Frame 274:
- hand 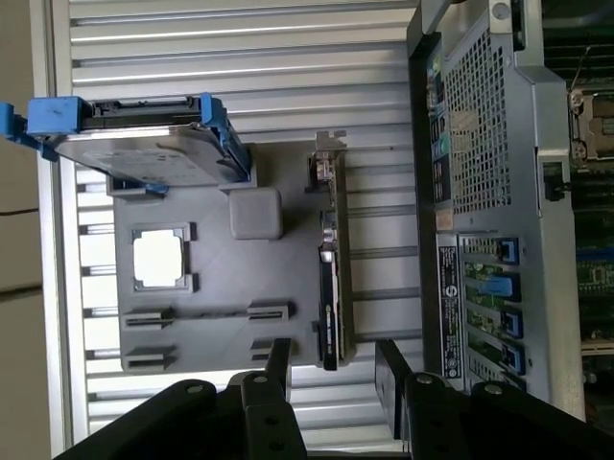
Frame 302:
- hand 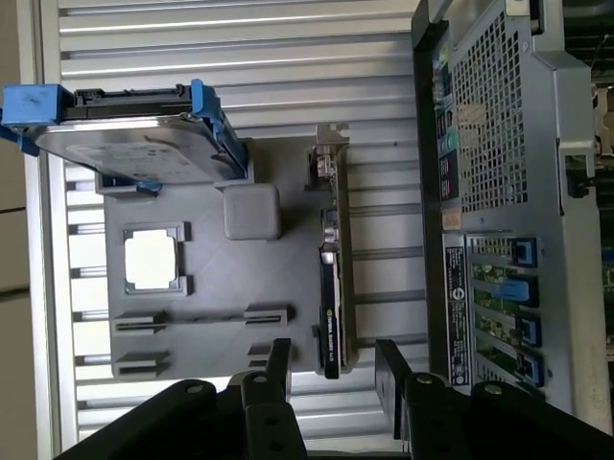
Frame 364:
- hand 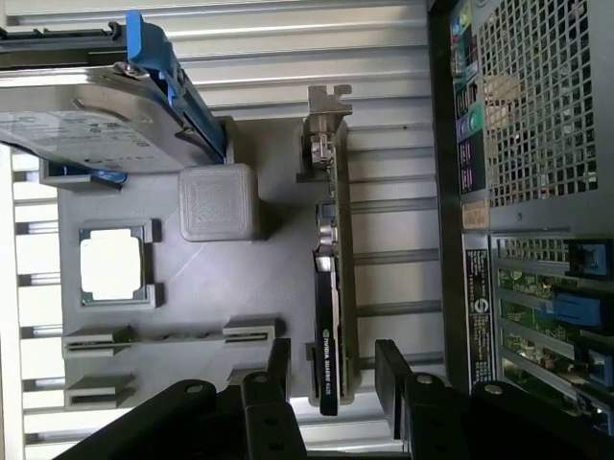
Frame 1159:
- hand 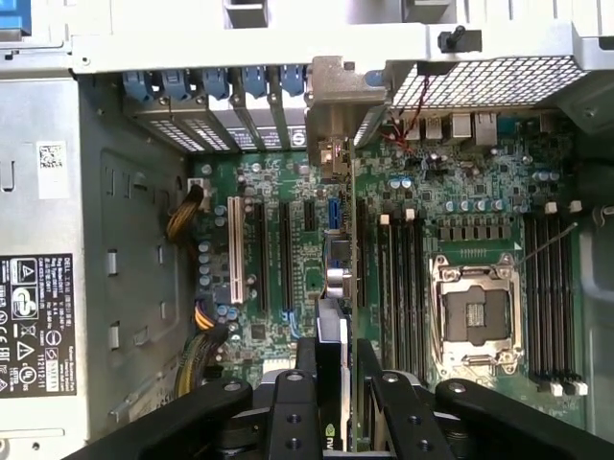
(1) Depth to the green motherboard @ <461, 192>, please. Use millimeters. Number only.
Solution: 315
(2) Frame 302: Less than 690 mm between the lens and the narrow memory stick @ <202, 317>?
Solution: Yes
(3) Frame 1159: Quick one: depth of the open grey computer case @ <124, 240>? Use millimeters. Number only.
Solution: 210
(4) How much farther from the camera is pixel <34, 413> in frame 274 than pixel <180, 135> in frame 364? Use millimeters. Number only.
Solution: 980
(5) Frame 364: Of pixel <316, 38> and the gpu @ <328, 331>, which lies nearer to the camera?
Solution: gpu @ <328, 331>
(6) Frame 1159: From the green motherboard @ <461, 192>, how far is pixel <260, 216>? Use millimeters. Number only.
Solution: 169
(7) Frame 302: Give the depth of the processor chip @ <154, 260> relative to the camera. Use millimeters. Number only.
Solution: 318
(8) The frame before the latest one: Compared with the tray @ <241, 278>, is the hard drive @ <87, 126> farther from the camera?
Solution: No
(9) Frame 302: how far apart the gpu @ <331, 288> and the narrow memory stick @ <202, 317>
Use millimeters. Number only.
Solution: 135
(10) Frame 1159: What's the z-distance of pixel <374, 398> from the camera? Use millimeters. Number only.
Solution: 111
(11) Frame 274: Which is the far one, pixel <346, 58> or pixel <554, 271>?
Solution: pixel <346, 58>
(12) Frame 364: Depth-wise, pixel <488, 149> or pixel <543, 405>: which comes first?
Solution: pixel <543, 405>
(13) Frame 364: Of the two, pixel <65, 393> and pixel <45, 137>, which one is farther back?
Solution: pixel <65, 393>
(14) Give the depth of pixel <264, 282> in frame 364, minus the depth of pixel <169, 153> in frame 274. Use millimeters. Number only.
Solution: 37
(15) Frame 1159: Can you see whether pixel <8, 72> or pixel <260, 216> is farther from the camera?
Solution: pixel <260, 216>
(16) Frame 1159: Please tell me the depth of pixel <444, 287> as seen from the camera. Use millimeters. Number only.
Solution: 312
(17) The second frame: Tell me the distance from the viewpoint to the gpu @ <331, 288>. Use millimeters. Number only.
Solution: 260
